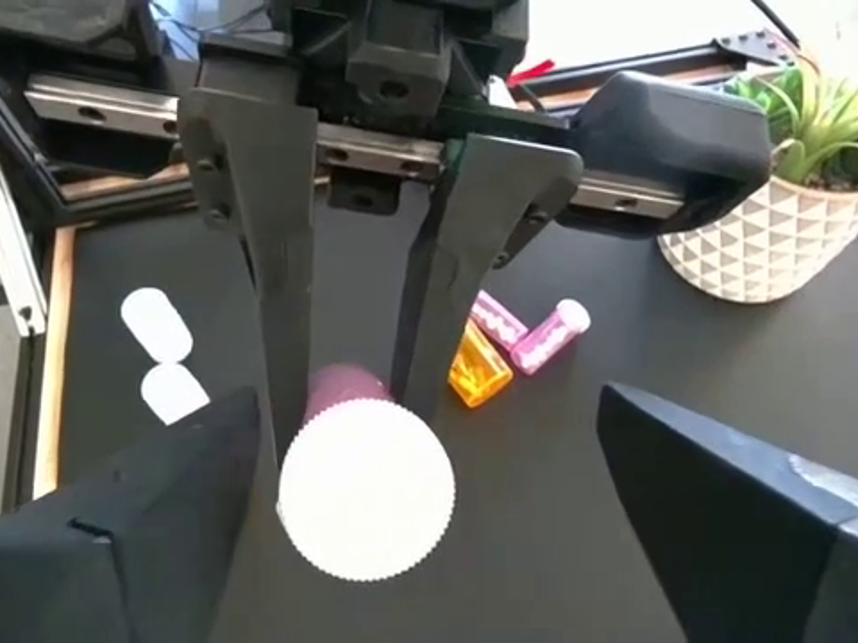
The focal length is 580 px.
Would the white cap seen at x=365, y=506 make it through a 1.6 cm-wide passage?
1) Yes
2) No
2
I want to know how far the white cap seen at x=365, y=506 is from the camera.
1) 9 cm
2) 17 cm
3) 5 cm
1
